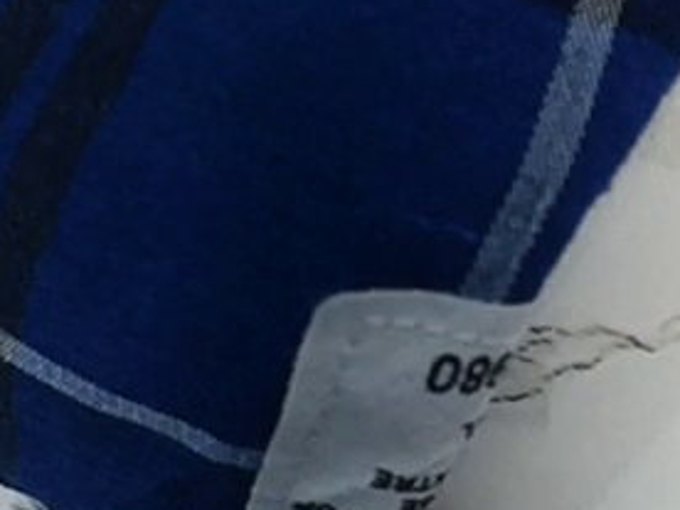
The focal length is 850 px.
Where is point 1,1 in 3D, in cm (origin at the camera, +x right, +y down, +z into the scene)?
(-3.2, -2.4, 7.3)

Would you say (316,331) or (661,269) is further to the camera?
(661,269)

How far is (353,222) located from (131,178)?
2.0 centimetres

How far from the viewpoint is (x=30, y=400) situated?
7.6 centimetres

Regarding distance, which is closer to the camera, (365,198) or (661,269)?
(365,198)

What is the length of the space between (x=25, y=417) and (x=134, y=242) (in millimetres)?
23

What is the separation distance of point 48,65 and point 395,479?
1.88 inches

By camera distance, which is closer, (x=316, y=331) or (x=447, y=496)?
(x=316, y=331)

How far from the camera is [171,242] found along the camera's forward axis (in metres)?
0.068

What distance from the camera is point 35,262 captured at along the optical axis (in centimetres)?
7.2

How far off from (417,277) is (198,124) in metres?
0.022

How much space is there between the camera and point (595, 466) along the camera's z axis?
3.94 inches

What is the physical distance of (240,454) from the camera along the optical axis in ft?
0.234

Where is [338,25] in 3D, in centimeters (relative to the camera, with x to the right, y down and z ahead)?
(0.0, -1.8, 6.6)

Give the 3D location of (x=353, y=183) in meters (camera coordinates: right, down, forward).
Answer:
(0.001, -0.005, 0.064)

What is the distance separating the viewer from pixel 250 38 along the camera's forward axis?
0.225 feet

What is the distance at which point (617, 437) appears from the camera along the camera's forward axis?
0.327ft

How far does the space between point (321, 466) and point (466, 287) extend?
2.1cm

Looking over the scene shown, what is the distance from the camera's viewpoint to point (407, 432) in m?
0.069

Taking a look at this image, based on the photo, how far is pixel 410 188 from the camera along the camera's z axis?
63 millimetres

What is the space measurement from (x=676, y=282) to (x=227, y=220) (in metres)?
0.060
